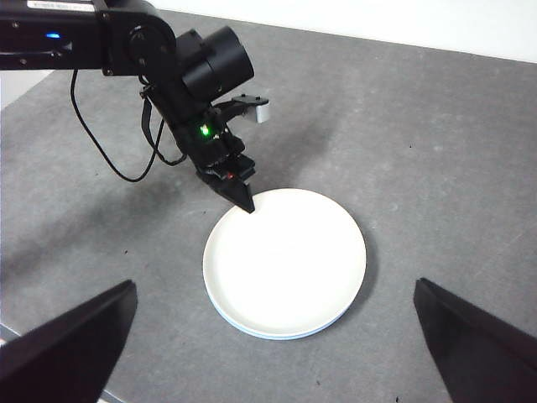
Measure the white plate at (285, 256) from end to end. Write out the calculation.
Actual size: about 20.7 cm
Edge pixels: (202, 264), (366, 264)
Size in pixels = 366 - 202 = 164 px
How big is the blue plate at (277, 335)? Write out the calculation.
Actual size: about 20.7 cm
Edge pixels: (202, 264), (366, 264)
Size in pixels = 366 - 202 = 164 px
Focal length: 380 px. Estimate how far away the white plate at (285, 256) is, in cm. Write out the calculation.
Depth = focal length * actual size / size in pixels = 380 * 20.7 / 164 = 48.0 cm
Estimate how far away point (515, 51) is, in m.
0.710
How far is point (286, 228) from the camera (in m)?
0.523
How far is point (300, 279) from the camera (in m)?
0.482
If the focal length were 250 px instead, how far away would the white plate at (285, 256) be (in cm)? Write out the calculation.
Depth = focal length * actual size / size in pixels = 250 * 20.7 / 164 = 31.6 cm
